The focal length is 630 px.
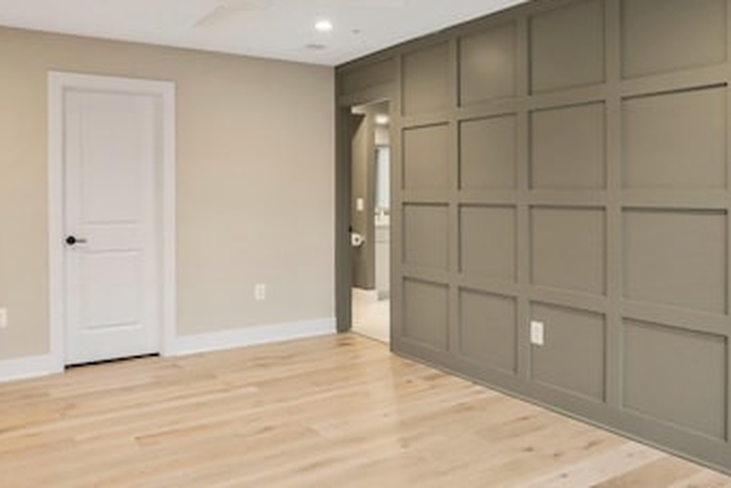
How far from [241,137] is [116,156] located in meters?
1.02

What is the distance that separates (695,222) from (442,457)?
170 cm

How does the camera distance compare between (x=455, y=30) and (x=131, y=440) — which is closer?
(x=131, y=440)

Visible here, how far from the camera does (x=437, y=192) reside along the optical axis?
4631 millimetres

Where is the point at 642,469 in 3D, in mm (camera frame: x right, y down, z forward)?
(1314, 1059, 3070)

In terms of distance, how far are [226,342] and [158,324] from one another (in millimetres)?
576

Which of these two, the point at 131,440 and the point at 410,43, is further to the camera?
the point at 410,43

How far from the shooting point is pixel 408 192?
4923 millimetres

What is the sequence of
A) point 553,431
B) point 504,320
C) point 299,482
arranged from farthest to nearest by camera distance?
point 504,320, point 553,431, point 299,482

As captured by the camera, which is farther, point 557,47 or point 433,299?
point 433,299

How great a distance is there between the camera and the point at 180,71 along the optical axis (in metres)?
4.94

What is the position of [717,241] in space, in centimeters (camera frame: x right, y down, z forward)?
(167, -2, 298)

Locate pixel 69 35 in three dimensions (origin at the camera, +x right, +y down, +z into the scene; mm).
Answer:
(-2184, -1548, 4497)

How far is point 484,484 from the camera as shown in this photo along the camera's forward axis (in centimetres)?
292

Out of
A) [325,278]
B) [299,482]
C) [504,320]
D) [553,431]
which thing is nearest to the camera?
[299,482]

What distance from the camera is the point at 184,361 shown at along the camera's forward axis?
4.95 metres

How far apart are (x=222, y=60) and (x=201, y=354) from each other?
7.94 ft

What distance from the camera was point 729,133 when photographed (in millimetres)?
2866

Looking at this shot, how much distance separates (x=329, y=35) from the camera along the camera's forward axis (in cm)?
450

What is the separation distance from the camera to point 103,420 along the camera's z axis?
3.72m

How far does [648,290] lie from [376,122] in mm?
5039

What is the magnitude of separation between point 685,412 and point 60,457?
3124 mm

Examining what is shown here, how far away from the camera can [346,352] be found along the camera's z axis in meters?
5.21
